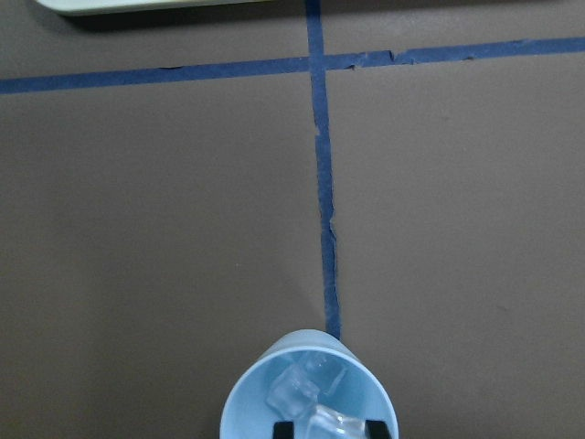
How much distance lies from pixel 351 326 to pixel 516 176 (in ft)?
0.461

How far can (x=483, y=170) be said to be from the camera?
26.7 centimetres

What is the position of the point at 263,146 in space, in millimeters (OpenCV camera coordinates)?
(-19, -46, 271)

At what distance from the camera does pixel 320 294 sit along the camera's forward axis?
267 millimetres

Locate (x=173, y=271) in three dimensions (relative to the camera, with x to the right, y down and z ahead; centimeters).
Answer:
(-7.7, 3.4, 27.0)

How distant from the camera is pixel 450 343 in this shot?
0.264 m

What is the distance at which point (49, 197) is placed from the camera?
0.898 feet

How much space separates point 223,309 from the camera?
10.55 inches

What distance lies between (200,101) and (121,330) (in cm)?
15.6

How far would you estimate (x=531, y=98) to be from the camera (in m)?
0.268

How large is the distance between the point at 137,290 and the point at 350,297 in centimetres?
13.6

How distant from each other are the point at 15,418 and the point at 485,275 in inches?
12.30

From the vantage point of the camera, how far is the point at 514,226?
265 mm

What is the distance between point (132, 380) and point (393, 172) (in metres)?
0.212

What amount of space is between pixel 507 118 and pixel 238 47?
0.585 ft

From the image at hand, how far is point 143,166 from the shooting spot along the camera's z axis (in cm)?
27.3

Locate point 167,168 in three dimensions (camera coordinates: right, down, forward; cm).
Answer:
(-8.1, -3.2, 27.2)

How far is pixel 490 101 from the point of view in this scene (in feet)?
0.881
